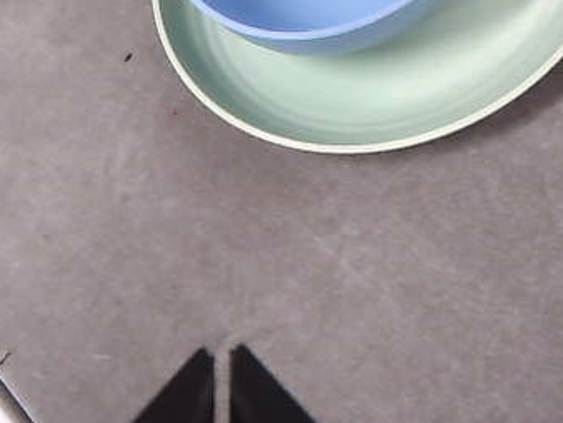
Say whether the plate seen at (505,10) is located less than 8 in from the camera that shot this. Answer yes or no.
No.
How much distance separates the camera from pixel (265,335)?
12.5 in.
How much distance separates the camera from pixel (430,322)?
11.9 in.
Which is at less depth: pixel (165,363) or pixel (125,19)?
Pixel (165,363).
Is pixel (535,42) more remote from the camera than pixel (130,59)? Answer yes or no.
No.
How far is pixel (135,52) from me, looking through this camera?
14.7 in.
What's the as-the-crow-flies distance from pixel (265,335) to the plate seen at (505,10)?
6.7 in.
If you stretched a string from pixel (130,59) straight to pixel (165,363), how long would it be?
6.0 in.
